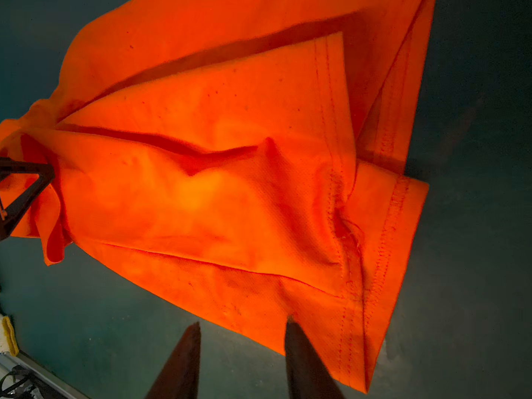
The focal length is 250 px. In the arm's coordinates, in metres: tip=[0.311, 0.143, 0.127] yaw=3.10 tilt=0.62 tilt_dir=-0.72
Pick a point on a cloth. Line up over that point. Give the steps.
Cloth: pixel (221, 128)
Going straight down, the gripper lands at: (298, 264)
Gap right in the picture: about -0.057 m
Gap up in the picture: about 0.089 m
Picture right, in the arm's axes = (cos(yaw), sin(yaw)) = (cos(3.10), sin(3.10)) = (-0.999, 0.042)
Picture up, in the arm's axes = (-sin(yaw), cos(yaw)) = (-0.042, -0.999)
Move = gap right * picture right + gap up * picture up = -0.057 * (-0.999, 0.042) + 0.089 * (-0.042, -0.999) = (0.053, -0.091) m
New position = tip + move = (0.311, 0.143) + (0.053, -0.091) = (0.364, 0.052) m
Length of the move = sqrt(0.053^2 + (-0.091)^2) = 0.105 m
Lined up to begin with (within 0.02 m)? 0.105 >= 0.02, so no
